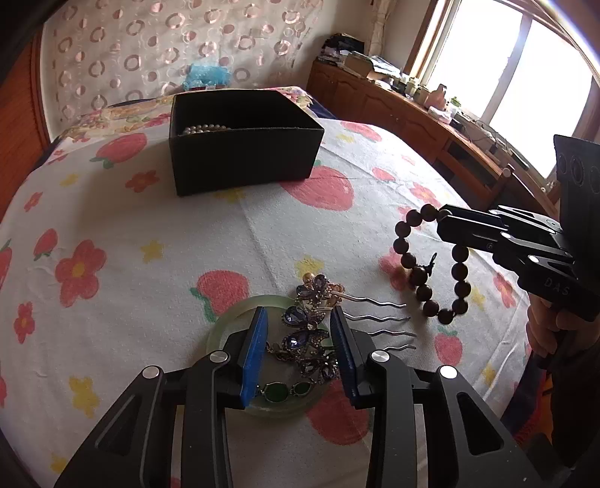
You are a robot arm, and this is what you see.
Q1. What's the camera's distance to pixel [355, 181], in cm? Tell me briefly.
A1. Its depth is about 24.3 cm.

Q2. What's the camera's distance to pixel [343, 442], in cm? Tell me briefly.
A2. Its depth is about 9.6 cm.

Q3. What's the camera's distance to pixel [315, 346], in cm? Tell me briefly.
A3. Its depth is about 11.4 cm.

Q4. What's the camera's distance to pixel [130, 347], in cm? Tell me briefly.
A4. Its depth is about 9.8 cm.

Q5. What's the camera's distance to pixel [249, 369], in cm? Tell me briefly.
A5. Its depth is about 7.2 cm.

